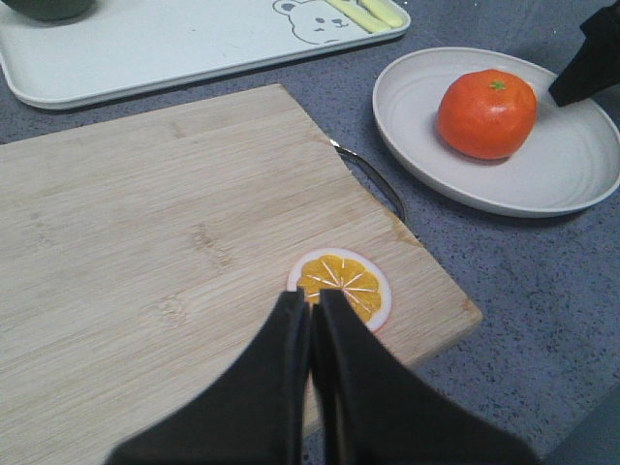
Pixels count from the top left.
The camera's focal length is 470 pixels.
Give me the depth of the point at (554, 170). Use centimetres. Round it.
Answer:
About 38 cm from the camera.
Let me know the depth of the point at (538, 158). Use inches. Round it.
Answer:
Depth: 15 in.
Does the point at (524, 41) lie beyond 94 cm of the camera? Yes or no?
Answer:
no
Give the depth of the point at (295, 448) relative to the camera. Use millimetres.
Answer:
It's about 79 mm away.
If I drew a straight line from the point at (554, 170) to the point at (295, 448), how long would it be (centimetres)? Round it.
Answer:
I'd say 37 cm.
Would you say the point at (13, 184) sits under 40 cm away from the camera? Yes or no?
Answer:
yes
